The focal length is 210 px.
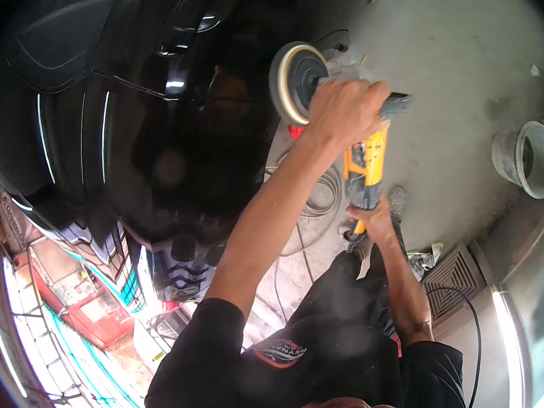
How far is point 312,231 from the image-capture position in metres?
1.423

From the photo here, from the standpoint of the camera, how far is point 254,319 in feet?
8.002

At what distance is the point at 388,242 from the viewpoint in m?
0.391

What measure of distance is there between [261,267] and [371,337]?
418mm

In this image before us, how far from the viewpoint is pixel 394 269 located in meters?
0.372

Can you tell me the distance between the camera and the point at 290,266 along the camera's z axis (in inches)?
65.14

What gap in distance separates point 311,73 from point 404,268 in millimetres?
451

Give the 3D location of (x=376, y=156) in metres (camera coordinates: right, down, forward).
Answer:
(0.187, -0.088, 0.339)

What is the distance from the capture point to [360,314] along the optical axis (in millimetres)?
465

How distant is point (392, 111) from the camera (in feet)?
0.735

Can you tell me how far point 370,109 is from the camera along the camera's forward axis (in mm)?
210

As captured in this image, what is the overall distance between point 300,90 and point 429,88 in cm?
94.3

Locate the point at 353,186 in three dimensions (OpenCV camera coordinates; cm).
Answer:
(15.9, -3.5, 38.8)

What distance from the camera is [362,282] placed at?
0.596 m

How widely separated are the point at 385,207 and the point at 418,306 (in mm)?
227

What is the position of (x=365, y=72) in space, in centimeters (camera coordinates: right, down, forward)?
(15.2, -22.5, 27.9)

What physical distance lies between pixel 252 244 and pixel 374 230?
0.271m
